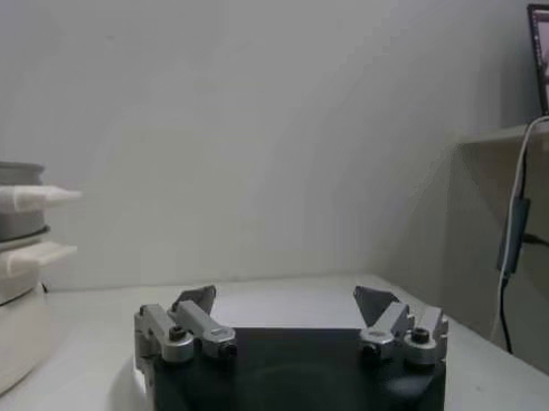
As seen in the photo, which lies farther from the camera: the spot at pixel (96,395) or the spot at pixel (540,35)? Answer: the spot at pixel (540,35)
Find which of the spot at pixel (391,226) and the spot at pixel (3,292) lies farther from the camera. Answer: the spot at pixel (391,226)
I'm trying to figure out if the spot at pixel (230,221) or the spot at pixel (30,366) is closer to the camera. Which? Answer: the spot at pixel (30,366)
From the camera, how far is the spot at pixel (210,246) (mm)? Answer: around 717 mm
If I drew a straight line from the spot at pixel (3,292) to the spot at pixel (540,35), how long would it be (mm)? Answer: around 977 mm
